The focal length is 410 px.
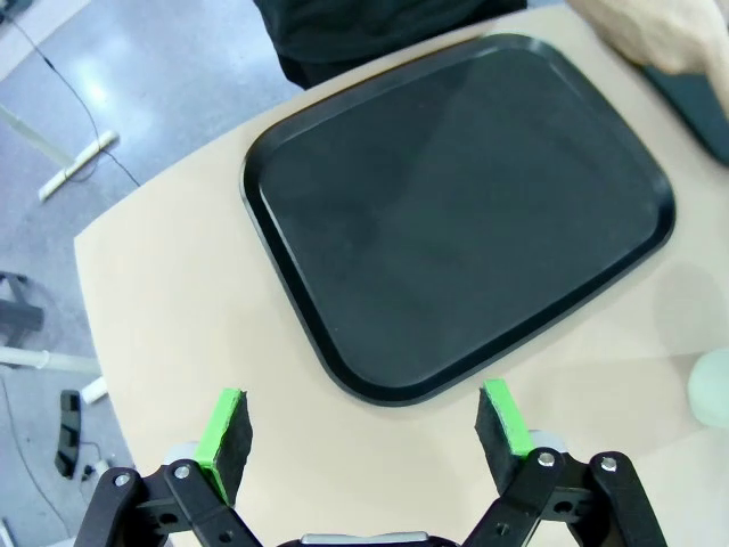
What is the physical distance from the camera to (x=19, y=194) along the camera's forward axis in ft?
4.916

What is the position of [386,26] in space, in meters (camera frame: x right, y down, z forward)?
(0.026, -0.289, 0.407)

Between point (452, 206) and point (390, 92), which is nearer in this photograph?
point (452, 206)

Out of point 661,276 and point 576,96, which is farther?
point 576,96

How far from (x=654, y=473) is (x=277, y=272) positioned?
35.2 centimetres

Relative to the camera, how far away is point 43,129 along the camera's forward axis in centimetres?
157.1

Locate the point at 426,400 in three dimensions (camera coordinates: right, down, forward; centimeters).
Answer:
(4.6, 8.7, 29.1)

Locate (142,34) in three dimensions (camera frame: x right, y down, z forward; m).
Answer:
(-1.124, -1.259, 1.620)

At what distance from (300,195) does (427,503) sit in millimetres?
265

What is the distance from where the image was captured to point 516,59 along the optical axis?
0.354 m

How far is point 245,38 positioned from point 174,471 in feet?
6.064

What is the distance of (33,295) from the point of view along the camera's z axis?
134.7cm

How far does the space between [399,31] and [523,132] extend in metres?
0.199

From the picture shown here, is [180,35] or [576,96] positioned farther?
[180,35]

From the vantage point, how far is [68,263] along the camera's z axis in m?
1.361

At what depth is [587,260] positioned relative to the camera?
0.299m

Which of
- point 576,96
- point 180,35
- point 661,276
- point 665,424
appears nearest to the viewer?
point 665,424

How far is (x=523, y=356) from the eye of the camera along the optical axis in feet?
0.956

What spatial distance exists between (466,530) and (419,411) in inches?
3.99

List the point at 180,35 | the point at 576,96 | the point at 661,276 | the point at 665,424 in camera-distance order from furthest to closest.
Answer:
the point at 180,35 → the point at 576,96 → the point at 661,276 → the point at 665,424

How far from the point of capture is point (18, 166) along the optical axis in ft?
5.087

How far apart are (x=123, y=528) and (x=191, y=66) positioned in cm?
186.5

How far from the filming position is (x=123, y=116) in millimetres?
1488
